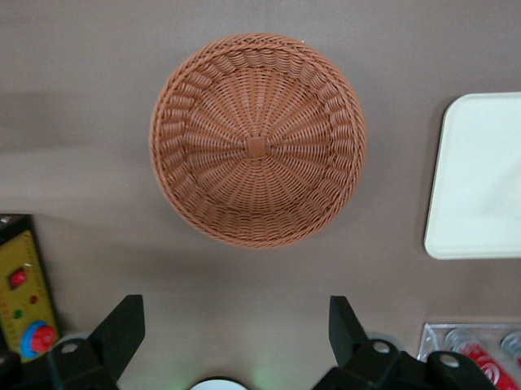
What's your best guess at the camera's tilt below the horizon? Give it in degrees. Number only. 71
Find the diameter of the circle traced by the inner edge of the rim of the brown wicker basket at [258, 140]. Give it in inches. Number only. 10.7
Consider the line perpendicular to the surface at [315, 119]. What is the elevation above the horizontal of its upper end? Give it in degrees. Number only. 84
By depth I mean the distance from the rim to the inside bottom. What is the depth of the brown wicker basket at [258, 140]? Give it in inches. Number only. 1.7
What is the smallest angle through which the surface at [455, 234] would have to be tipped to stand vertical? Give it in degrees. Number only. 90
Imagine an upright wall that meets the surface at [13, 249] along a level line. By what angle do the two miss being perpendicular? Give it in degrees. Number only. 88
